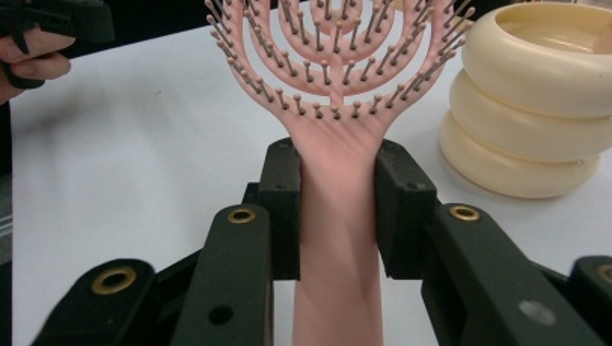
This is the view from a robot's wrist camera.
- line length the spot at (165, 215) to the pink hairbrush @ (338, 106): 7.0 inches
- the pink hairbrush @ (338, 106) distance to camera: 3.5 inches
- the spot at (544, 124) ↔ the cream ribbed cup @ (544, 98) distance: 0.7 inches
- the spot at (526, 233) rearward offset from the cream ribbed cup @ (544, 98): 1.4 inches
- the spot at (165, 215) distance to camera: 8.8 inches
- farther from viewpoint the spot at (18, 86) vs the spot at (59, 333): the spot at (18, 86)
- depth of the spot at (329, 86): 3.6 inches
